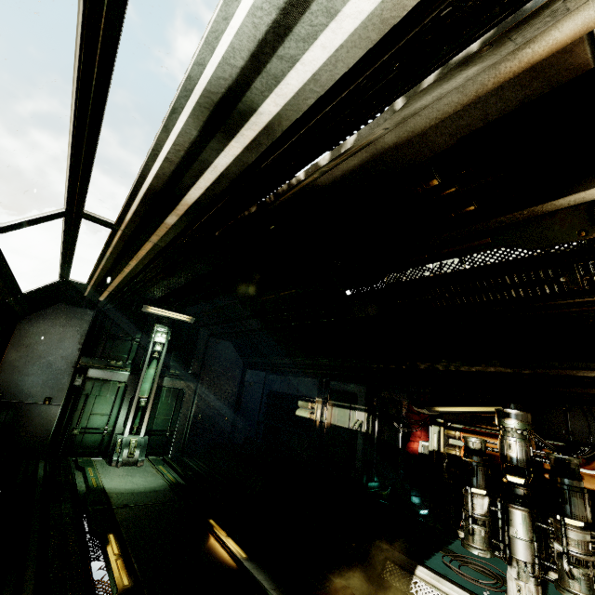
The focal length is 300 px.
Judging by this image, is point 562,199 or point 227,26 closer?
point 227,26

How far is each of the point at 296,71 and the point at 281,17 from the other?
21 cm

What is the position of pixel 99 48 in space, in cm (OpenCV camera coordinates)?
(-93, -117, 140)

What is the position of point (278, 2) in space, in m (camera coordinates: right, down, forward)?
(-0.07, -1.12, 1.13)

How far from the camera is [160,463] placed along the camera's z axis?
28.8ft

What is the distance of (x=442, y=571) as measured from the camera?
14.4 ft

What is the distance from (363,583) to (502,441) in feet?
9.99

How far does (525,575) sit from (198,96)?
615 centimetres

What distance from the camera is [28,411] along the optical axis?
7.72 meters

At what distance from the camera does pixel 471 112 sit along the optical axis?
7.75ft

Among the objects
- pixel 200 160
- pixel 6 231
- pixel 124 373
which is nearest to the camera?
pixel 200 160

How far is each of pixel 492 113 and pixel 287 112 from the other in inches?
72.2

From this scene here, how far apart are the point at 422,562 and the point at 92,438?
870cm

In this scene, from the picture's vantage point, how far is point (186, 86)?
1520 millimetres

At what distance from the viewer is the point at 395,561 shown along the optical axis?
4652mm

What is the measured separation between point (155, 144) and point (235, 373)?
34.2 feet

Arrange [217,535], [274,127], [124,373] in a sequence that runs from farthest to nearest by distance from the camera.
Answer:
[124,373]
[217,535]
[274,127]

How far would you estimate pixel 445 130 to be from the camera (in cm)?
255

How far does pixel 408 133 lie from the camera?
7.68 feet

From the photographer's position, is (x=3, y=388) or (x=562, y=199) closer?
(x=562, y=199)

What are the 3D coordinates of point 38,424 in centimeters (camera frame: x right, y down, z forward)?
(-679, 333, 780)

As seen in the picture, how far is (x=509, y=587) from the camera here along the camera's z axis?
3887mm
